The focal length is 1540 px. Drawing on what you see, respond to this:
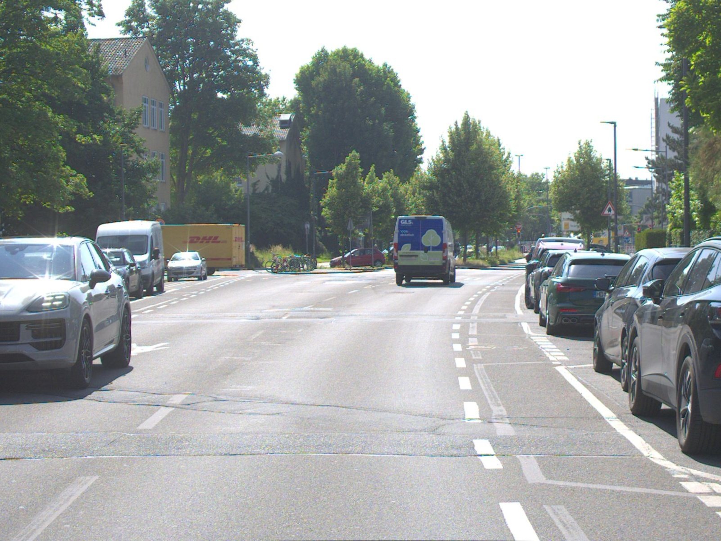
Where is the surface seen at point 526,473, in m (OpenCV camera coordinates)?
(1.12, 1.35, 10.37)

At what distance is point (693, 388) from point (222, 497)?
161 inches

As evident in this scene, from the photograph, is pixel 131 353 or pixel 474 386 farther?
pixel 131 353

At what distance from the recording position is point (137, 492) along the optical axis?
31.8 ft

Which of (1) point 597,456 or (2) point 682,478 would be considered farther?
(1) point 597,456

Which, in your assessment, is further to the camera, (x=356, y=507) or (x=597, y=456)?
(x=597, y=456)

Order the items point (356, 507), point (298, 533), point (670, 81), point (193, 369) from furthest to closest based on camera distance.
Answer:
point (670, 81) > point (193, 369) > point (356, 507) > point (298, 533)

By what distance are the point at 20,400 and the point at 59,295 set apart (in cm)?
174

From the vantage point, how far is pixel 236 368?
63.0 feet

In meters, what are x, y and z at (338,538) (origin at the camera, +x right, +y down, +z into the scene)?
(-0.12, 1.39, 8.06)

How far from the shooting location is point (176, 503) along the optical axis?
9111 millimetres

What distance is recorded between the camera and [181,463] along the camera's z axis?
35.7 ft

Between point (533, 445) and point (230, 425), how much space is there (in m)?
2.82

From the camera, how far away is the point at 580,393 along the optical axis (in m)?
16.1

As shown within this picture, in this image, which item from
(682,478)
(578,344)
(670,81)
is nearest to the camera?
(682,478)

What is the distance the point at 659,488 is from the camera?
9.78 m

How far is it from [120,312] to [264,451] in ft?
24.0

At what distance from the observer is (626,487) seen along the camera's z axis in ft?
32.3

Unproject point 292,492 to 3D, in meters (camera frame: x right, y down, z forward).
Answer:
(-0.43, 1.38, 9.71)

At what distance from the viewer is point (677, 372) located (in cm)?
1248

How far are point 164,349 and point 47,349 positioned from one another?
604 cm

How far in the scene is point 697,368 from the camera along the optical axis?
11403 millimetres

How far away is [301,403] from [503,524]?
6883 mm
